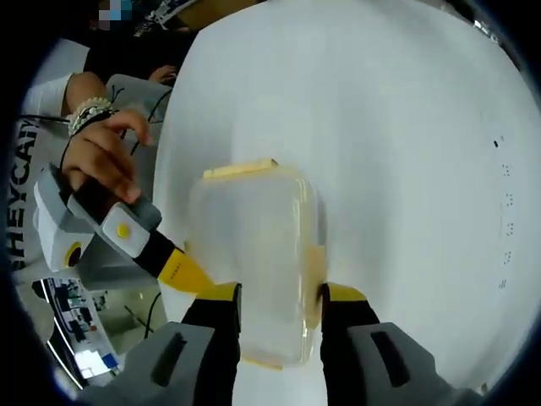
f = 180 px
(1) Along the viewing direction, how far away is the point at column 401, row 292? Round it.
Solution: About 6 inches
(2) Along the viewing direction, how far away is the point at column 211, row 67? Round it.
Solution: About 10 inches
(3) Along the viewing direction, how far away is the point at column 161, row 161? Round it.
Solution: About 11 inches
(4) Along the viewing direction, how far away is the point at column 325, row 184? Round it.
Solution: About 7 inches
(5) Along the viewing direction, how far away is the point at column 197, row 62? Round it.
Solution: About 11 inches
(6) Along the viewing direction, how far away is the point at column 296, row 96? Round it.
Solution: About 8 inches
